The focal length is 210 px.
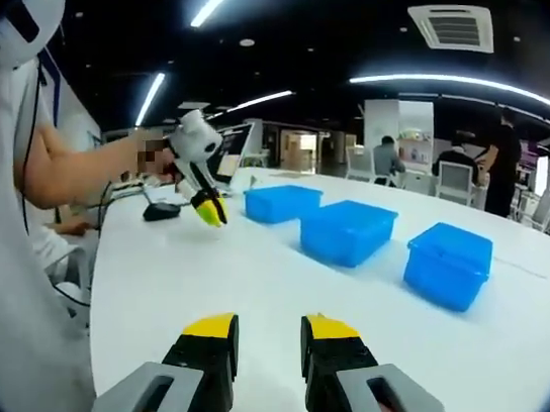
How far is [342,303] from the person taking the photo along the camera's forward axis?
20.7 centimetres

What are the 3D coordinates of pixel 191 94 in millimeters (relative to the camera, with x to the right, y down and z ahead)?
(-1946, -2674, 4287)

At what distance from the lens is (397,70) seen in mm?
2683

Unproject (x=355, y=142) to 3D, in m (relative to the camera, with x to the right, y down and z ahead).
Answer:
(1.828, -1.448, 4.476)

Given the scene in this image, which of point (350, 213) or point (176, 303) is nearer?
point (176, 303)

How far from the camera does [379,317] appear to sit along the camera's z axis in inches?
7.03

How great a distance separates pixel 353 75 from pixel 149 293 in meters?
4.38

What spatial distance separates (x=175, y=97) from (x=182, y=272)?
5.39 m

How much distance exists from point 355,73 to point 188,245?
4193 millimetres

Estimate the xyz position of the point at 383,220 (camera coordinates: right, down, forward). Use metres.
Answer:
(0.178, 0.022, 0.317)

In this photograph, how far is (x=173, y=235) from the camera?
37.4cm

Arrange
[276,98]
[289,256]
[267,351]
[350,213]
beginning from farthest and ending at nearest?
[276,98]
[350,213]
[289,256]
[267,351]

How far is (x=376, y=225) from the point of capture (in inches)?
11.66

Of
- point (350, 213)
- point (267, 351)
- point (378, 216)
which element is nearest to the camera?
point (267, 351)

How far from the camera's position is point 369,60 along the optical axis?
2.64m

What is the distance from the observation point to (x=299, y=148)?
4.54m

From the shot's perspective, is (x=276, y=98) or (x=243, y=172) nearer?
(x=243, y=172)

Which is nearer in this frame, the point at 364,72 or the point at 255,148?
the point at 364,72

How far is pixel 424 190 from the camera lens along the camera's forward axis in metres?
2.41

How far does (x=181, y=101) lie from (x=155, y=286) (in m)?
5.51

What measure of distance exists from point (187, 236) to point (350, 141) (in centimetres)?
475.2

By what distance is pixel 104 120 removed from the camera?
4090 mm

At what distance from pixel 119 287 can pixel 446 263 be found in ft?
1.30
